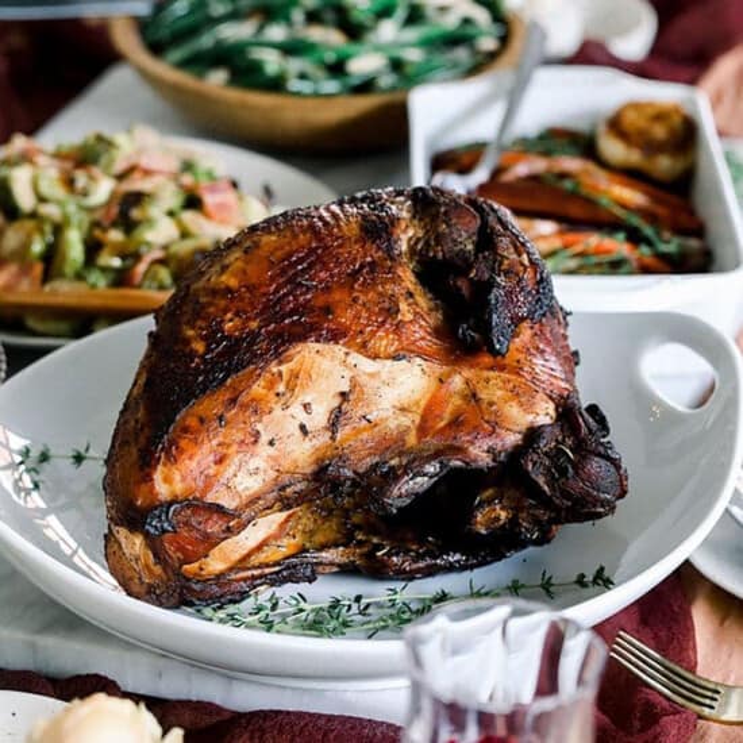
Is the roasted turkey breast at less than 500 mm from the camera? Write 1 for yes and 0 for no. 0
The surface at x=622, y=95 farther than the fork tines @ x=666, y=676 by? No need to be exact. 433 mm
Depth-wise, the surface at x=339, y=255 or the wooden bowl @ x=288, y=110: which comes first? the surface at x=339, y=255
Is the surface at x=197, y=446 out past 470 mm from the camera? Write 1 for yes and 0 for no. 1
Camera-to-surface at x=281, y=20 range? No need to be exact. 1320 mm
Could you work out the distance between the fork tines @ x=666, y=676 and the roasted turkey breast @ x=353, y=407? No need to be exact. 173 mm
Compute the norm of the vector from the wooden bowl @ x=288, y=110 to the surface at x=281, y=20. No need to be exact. 118 mm
